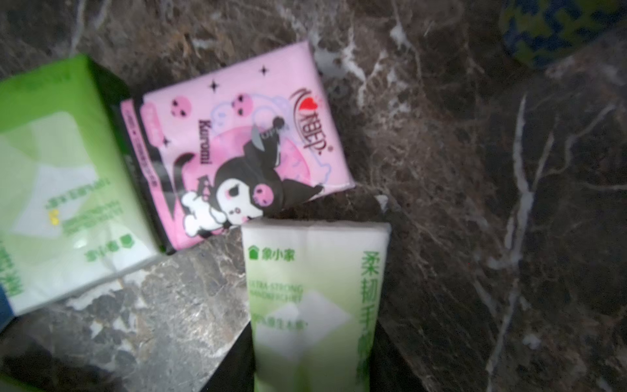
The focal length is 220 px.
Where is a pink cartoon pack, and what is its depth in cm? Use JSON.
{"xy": [238, 145], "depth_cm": 7.6}
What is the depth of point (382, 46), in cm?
10.6
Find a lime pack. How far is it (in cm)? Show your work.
Pixel: (312, 305)
Edges: (248, 305), (378, 305)
Size in the image = 378 - 248 = 130 px
True size ≈ 4.4 cm
Distance = focal length × true size / size in the image = 220 × 4.4 / 130 = 7.4 cm
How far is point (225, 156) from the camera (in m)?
0.08
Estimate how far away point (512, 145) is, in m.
0.11
